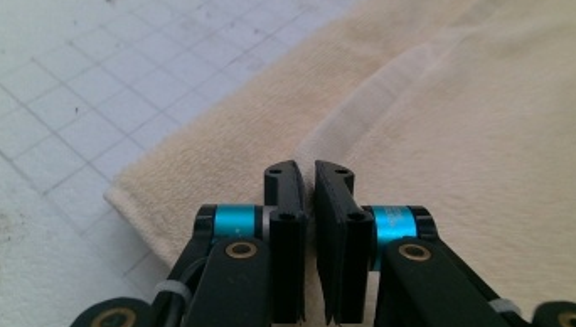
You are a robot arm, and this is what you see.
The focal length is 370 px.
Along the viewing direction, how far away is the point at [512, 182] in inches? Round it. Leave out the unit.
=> 6
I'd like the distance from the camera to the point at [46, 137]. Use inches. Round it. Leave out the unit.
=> 6
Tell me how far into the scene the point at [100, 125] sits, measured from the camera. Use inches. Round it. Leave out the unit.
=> 6
